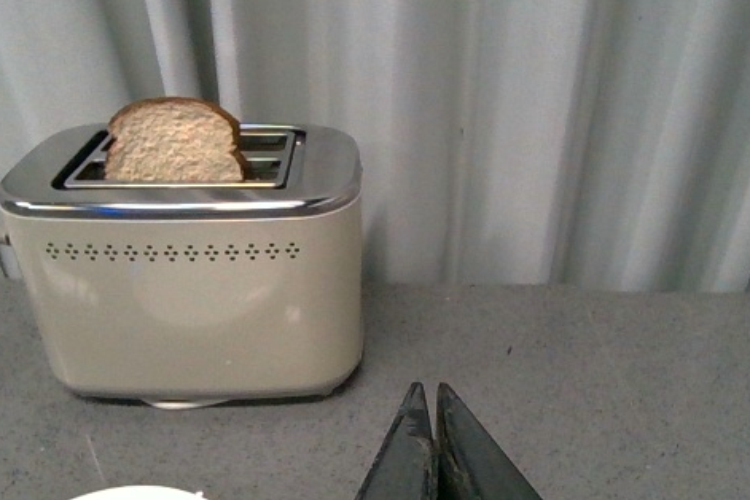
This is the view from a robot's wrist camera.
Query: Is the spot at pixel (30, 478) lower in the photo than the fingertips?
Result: Yes
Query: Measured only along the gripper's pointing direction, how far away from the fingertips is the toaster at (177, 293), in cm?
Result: Approximately 29.0 centimetres
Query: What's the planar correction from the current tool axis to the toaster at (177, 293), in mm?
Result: Left 135 millimetres, then down 171 millimetres
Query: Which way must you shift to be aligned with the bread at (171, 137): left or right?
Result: Left
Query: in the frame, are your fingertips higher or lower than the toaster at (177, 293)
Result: Lower
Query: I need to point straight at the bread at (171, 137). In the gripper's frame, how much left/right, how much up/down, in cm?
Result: Left 14.2 centimetres, then down 8.0 centimetres
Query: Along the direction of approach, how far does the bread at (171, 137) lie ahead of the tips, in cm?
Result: Approximately 35.0 centimetres
